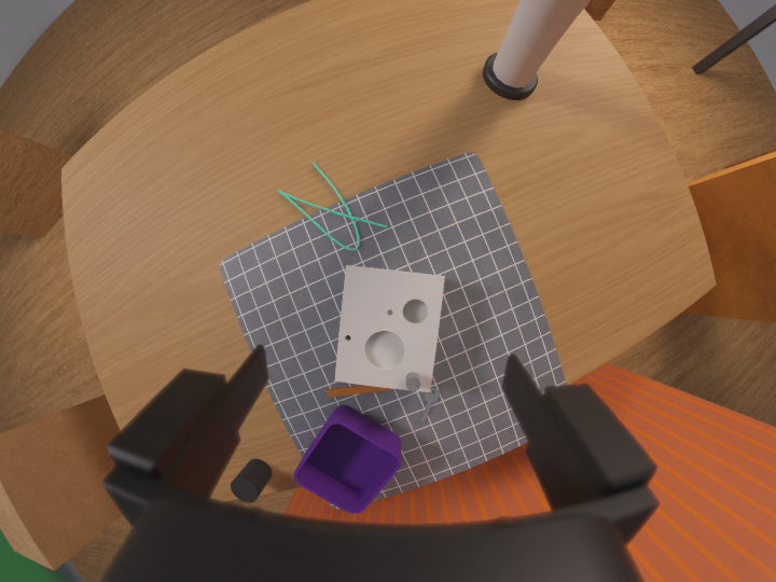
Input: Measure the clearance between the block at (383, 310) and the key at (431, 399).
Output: Around 1.4 cm.
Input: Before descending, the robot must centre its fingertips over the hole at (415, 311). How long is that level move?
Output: Around 2.4 cm.
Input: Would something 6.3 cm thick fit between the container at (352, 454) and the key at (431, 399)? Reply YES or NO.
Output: NO.
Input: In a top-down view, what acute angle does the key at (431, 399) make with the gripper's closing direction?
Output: Around 74 degrees.
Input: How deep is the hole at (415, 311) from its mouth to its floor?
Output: Around 1.6 cm.
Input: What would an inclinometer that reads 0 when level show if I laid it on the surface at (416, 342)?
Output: Around 0 degrees.
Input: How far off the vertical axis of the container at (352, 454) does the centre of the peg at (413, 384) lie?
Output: Around 16.0 cm.
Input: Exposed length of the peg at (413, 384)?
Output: Around 2.6 cm.
